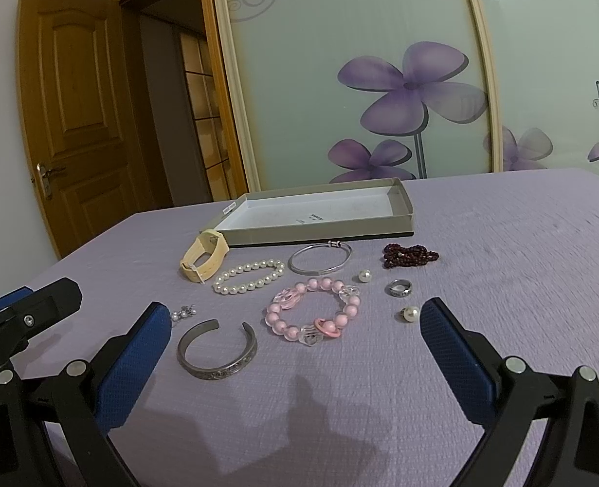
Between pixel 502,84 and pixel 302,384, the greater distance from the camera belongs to pixel 502,84.
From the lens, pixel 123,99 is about 1480 mm away.
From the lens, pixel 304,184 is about 967 mm away.
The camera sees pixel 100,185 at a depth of 1349 mm.
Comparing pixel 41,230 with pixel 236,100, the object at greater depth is pixel 41,230.
